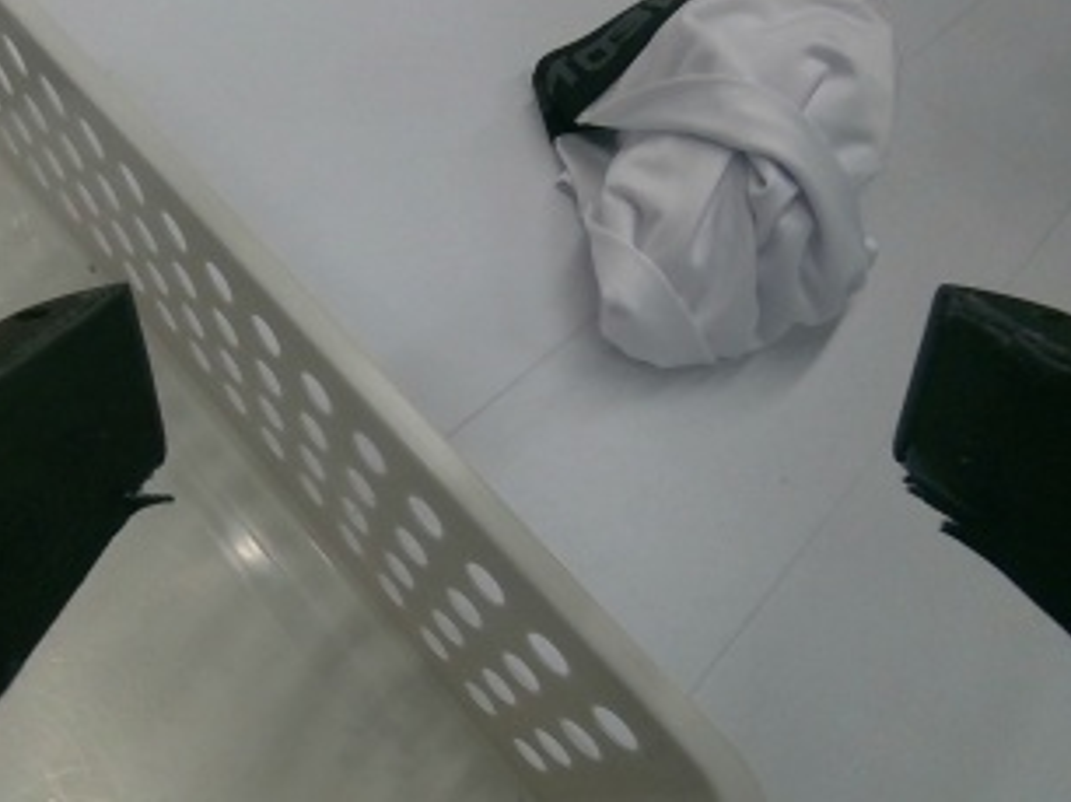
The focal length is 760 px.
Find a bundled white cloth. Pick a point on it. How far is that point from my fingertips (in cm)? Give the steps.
Where the fingertips would meet: at (506, 349), depth ≈ 10.8 cm
Bundled white cloth: at (715, 103), depth ≈ 20.7 cm
Forward = object depth − fingertip depth = 20.7 − 10.8 = 9.9 cm
Right of the fingertips ≈ 6.2 cm
Down from the fingertips ≈ -7.2 cm
Total distance = √(forward² + right² + down²) = √(9.9² + 6.2² + (-7.2)²) = 13.7 cm
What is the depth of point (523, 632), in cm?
12.5
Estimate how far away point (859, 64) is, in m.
0.209
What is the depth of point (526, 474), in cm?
21.5
